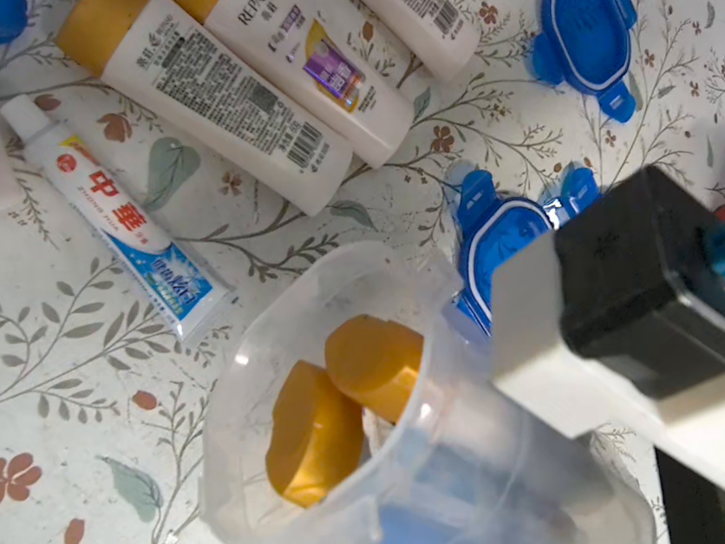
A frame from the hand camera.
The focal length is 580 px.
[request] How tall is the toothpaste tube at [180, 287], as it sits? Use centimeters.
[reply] 2.0 cm.
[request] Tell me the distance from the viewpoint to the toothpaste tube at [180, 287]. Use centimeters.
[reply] 23.4 cm.
